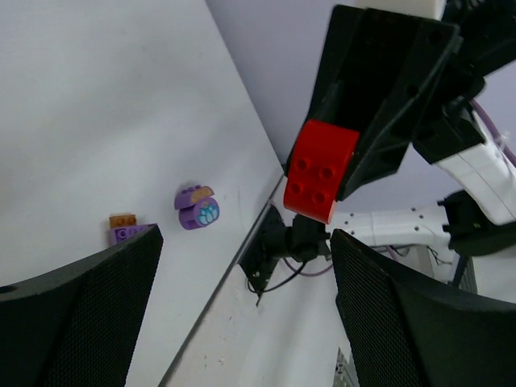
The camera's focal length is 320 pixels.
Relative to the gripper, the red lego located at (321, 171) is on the right.
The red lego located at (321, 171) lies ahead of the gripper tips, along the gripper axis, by 4.2 centimetres.
